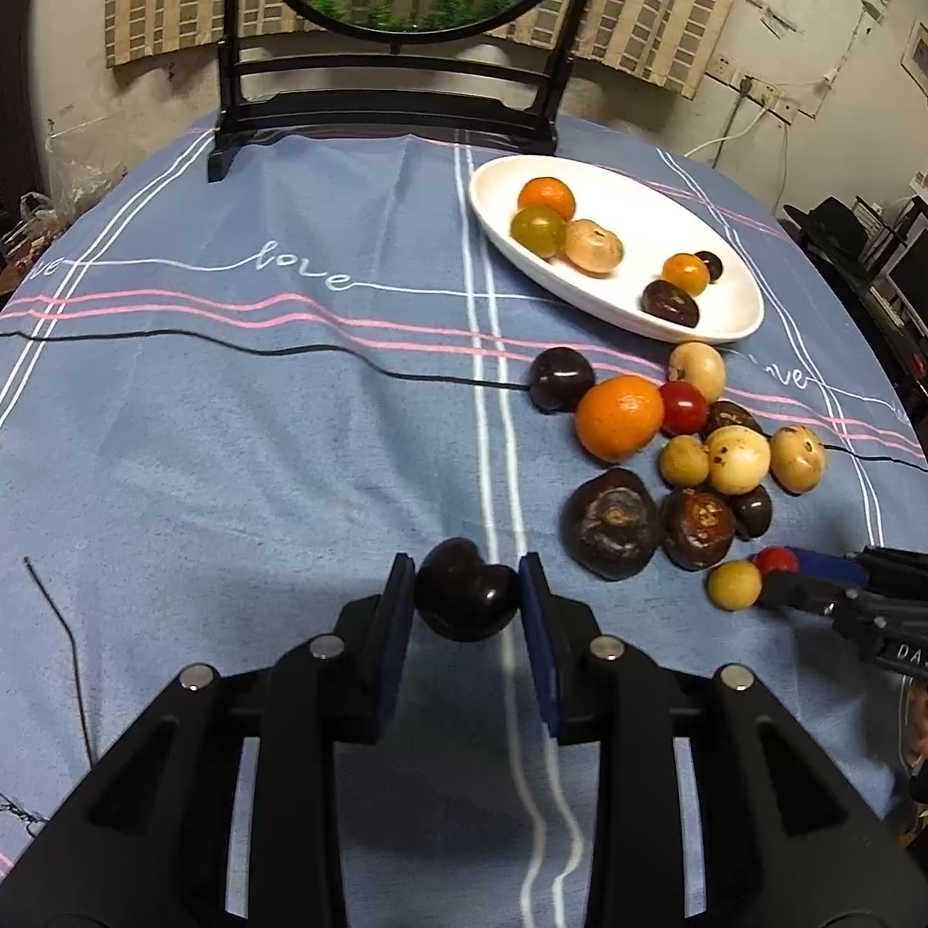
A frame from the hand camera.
What's the grasp width for the dark purple fruit at (465, 600)? Give it in inches. Format: JSON
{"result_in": 1.2}

Between the dark purple fruit at (465, 600) and the dark wooden stand at (387, 93), what's closest to the camera? Format: JSON
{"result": "dark purple fruit"}

Give me the direct distance from the dark purple fruit at (465, 600) to the white oval plate at (608, 315). Give it in inches. Format: JSON
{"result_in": 7.8}

